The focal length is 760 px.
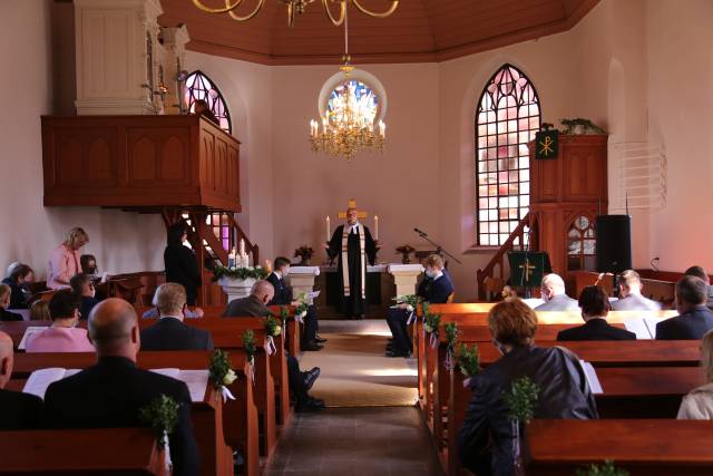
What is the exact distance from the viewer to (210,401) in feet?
12.1

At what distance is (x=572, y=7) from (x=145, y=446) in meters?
12.9

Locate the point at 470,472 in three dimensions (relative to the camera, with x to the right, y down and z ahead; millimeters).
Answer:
(560, 1147, 3748)

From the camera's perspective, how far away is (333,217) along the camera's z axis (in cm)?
1639

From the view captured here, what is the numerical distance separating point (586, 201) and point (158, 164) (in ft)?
21.8

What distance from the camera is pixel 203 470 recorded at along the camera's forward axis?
3775 mm

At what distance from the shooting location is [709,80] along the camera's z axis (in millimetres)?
9469

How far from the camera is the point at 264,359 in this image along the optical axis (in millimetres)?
5793

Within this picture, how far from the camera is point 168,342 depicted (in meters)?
5.09

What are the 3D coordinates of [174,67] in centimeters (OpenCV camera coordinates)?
(-307, -288, 1290)

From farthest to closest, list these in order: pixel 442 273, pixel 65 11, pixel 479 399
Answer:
pixel 65 11
pixel 442 273
pixel 479 399

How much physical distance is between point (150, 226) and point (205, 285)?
5.63ft

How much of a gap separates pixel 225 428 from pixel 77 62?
25.9 feet

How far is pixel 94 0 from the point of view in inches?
436

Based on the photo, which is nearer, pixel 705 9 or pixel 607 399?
pixel 607 399

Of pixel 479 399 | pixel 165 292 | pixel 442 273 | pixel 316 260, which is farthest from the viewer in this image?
pixel 316 260

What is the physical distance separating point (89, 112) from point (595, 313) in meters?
8.37

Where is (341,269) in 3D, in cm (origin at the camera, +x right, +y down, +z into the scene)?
(-28, 58, 1420)

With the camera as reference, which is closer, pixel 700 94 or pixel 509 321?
pixel 509 321

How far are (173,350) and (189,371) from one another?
1.01 meters

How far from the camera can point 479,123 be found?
16094 mm

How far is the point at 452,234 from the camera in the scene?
1612cm
